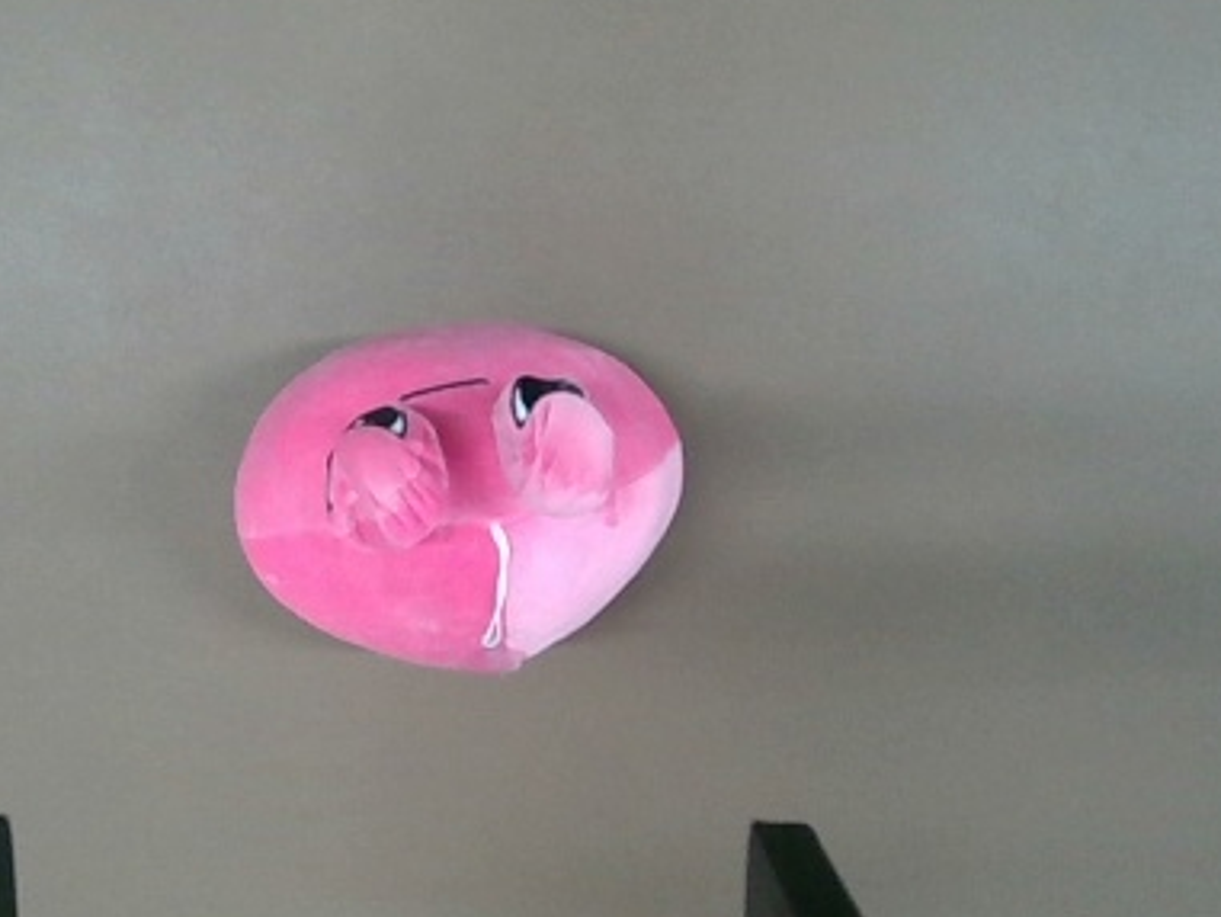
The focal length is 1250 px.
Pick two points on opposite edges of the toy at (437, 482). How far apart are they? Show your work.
Physical size ~ 17.3 cm
Opposite edges: (257, 423), (649, 553)
Size in pixels = sqrt((649 - 257)**2 + (553 - 423)**2) = 413 px
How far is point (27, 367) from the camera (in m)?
0.60
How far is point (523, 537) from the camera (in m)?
0.47
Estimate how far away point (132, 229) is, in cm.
59.8
